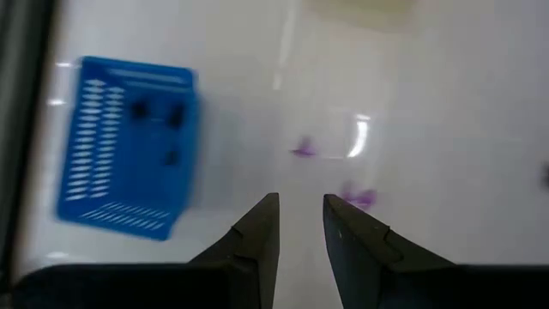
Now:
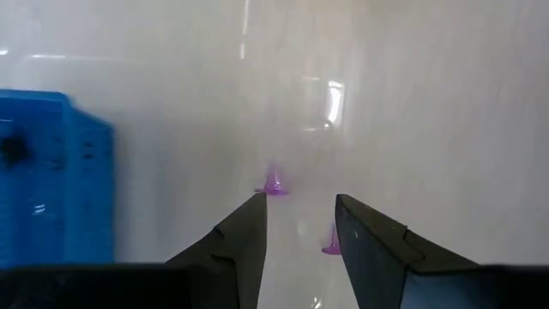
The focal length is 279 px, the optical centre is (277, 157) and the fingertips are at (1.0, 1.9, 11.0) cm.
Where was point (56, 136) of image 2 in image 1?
[168, 103]
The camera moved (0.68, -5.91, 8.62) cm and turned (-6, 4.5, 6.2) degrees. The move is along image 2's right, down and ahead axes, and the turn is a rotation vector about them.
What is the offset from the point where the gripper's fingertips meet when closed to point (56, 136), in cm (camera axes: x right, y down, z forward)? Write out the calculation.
Same point in image 1: (168, 103)
Lens distortion: small
With the camera's turn undone = (168, 103) rotated by (6, -4.5, -6.2) degrees = (132, 84)
Disparity in x = 132 - 56 = 76 px
Pixels from centre = 132 - 277 = -145 px
Depth = (focal length · move right - pixels from centre · move ahead) / disparity = (279 · 0.68 - (-145) · 8.62) / 76 = (189.72 - (-1249.9)) / 76 = 1439.62 / 76 = 18.9 cm
Right of the camera ≈ -15.2 cm
Down from the camera ≈ -1.5 cm
From the fingertips = (right, down, depth) - fingertips = (-15.2, -1.5, 18.9) - (1.0, 1.9, 11.0) = (-16.2, -3.4, 7.9) cm
If I closed now, would that point be between the fingertips? no
